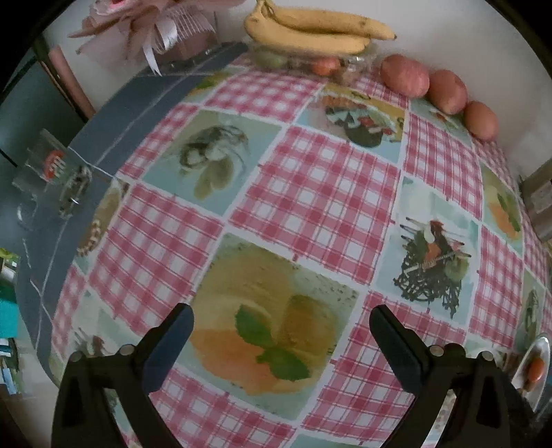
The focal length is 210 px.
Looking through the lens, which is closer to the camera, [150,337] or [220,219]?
[150,337]

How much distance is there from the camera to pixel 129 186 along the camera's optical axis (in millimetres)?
183

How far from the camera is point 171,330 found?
7.7cm

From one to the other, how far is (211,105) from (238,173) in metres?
0.122

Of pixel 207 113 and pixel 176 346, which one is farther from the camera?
pixel 207 113

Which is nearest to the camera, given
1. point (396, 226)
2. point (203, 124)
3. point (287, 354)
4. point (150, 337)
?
point (150, 337)

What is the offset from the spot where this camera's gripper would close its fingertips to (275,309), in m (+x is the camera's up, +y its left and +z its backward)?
(-0.013, 0.003, -0.016)

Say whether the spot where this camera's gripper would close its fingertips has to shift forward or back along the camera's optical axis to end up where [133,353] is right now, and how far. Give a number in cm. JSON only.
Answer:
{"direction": "back", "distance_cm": 7.3}

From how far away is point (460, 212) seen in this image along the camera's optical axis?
16.3cm

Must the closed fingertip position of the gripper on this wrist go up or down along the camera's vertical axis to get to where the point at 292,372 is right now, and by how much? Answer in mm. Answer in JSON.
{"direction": "down", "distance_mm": 58}

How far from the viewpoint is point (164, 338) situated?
0.071 meters

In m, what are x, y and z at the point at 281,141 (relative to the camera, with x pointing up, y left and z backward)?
(0.098, -0.001, -0.189)

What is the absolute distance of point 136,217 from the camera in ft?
0.564

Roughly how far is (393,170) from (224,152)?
16.6 cm

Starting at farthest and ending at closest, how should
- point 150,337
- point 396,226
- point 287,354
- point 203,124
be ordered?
1. point 203,124
2. point 396,226
3. point 287,354
4. point 150,337

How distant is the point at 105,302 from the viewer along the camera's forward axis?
147mm

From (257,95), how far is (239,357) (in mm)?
273

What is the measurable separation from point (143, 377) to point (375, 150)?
242 millimetres

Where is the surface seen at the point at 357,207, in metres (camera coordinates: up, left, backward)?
(0.030, -0.065, -0.168)

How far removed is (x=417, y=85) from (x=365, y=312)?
1.012ft

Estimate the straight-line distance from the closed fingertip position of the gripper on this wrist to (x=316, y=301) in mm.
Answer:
33

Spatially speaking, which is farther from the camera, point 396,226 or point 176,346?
point 396,226

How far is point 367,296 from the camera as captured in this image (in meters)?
0.147

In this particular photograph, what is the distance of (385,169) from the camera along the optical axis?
0.178 metres

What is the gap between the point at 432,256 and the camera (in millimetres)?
153

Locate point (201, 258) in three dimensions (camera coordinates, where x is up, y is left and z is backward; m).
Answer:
(-0.013, 0.061, -0.159)

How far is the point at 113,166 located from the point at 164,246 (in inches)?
6.03
